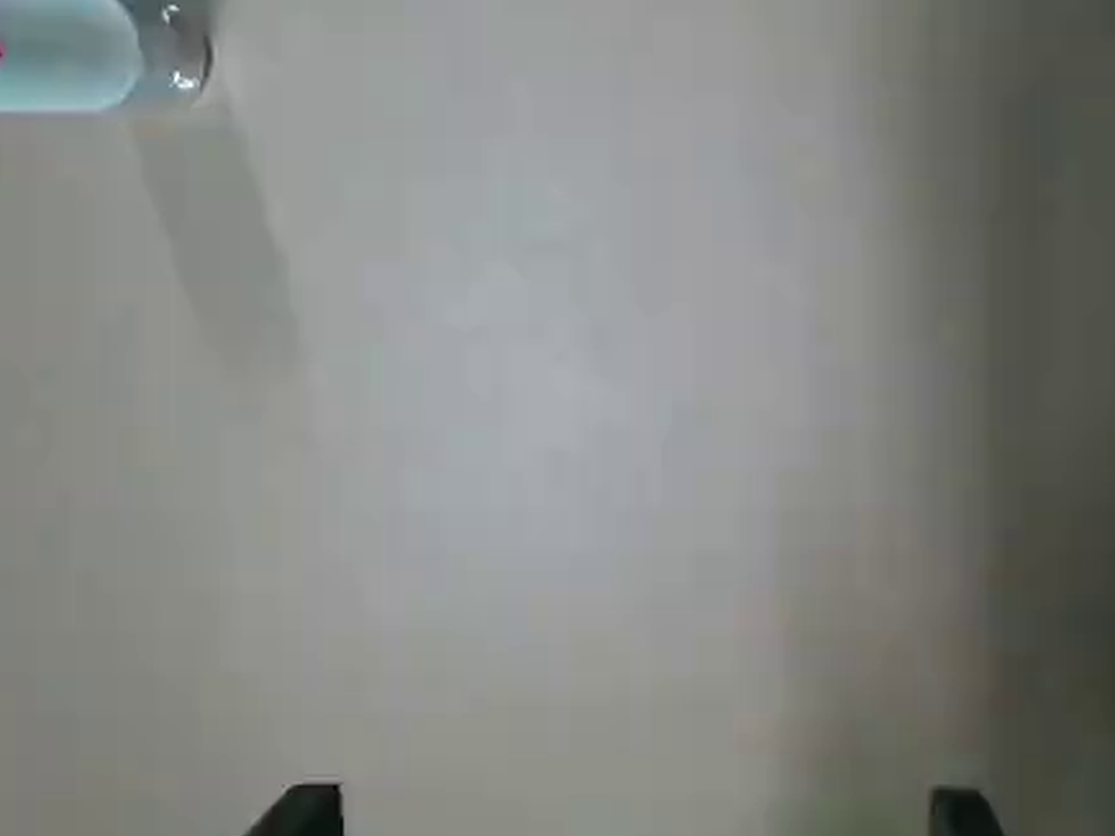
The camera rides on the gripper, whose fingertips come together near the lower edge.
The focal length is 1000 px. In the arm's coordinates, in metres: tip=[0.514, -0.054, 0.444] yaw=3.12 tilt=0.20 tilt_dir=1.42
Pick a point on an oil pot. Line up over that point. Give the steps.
Oil pot: pixel (14, 44)
Where the gripper would land: (715, 318)
Gap right in the image: about -0.275 m
Gap up in the image: about 0.137 m
Image right, in the arm's axes = (cos(yaw), sin(yaw)) = (cos(3.12), sin(3.12)) = (-1.000, 0.022)
Image up, in the arm's axes = (-sin(yaw), cos(yaw)) = (-0.022, -1.000)
Move = gap right * image right + gap up * image up = -0.275 * (-1.000, 0.022) + 0.137 * (-0.022, -1.000) = (0.272, -0.143) m
Target = tip + move = (0.514, -0.054) + (0.272, -0.143) = (0.786, -0.197) m
Length of the move = sqrt(0.272^2 + (-0.143)^2) = 0.307 m
Lined up already (within 0.02 m)? 0.307 >= 0.02, so no
